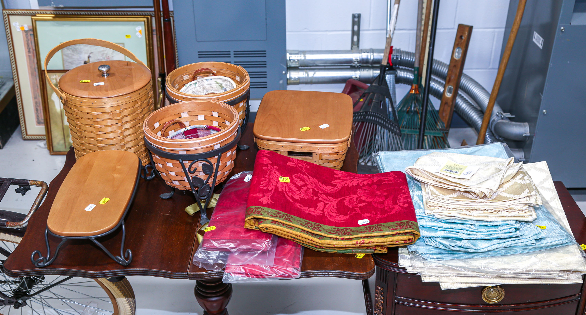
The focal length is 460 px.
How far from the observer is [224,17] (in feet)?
8.91

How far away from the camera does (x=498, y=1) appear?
296cm

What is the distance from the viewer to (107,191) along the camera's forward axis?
127 centimetres

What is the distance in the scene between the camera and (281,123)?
1.43 metres

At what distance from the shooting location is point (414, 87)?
2791mm

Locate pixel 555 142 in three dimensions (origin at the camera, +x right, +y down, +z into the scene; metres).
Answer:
(1.47, -0.08, 2.59)

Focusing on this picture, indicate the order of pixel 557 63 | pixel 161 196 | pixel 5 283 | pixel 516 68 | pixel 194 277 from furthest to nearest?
pixel 516 68
pixel 557 63
pixel 5 283
pixel 161 196
pixel 194 277

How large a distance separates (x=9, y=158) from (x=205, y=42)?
1.55 metres

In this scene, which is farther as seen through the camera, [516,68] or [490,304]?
[516,68]

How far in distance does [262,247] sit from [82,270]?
0.45m

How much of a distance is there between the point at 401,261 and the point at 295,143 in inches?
17.4

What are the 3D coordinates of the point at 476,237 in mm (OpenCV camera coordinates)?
(468, 203, 1180)

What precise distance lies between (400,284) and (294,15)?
2165 millimetres

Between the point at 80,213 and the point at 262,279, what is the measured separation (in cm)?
49

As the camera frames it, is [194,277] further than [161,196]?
No

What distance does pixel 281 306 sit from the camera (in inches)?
81.1

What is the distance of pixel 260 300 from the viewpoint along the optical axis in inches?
81.7

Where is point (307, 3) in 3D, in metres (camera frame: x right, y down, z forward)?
(0.10, -0.99, 2.96)

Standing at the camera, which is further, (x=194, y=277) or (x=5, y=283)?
(x=5, y=283)

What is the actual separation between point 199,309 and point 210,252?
1.02 m

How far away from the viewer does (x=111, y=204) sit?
1215 millimetres

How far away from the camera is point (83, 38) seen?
5.06 feet

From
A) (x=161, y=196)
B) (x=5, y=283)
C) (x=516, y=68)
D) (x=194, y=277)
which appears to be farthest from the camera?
(x=516, y=68)
